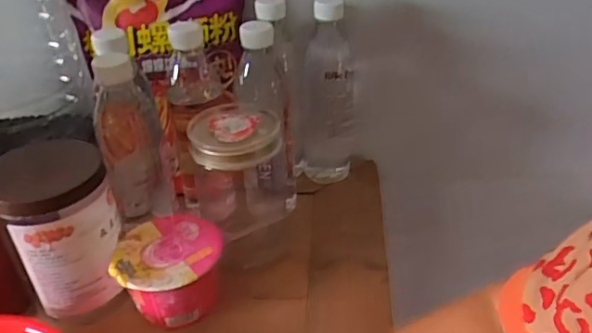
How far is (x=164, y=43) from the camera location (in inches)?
23.44

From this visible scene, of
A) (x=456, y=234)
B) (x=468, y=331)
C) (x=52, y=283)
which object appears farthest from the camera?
(x=456, y=234)

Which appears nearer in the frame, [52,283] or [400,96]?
[52,283]

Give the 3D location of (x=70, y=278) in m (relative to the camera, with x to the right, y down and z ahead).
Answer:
(-0.198, 0.099, 0.487)

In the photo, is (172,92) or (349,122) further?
(349,122)

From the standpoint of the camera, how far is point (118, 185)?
0.570 metres

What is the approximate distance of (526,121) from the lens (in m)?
0.780

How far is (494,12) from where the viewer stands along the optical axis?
67.9cm

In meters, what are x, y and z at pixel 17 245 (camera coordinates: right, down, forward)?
(-0.233, 0.066, 0.466)

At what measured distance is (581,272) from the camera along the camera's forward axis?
296mm

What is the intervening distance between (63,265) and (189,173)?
206 mm

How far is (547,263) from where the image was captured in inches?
12.91

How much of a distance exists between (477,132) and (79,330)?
0.574m

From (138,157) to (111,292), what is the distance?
0.439 ft

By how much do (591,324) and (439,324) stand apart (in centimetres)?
10.5

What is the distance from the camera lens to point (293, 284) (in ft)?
1.813

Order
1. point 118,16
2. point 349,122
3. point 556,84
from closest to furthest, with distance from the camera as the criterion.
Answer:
1. point 118,16
2. point 349,122
3. point 556,84

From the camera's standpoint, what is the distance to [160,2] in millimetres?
595

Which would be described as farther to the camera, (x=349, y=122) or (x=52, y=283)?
(x=349, y=122)

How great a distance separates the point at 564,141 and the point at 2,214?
0.723 m

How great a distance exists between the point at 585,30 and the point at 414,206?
1.088 ft

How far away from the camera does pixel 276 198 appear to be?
25.52 inches

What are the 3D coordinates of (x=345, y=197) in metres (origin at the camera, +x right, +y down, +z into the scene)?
(0.061, 0.038, 0.667)
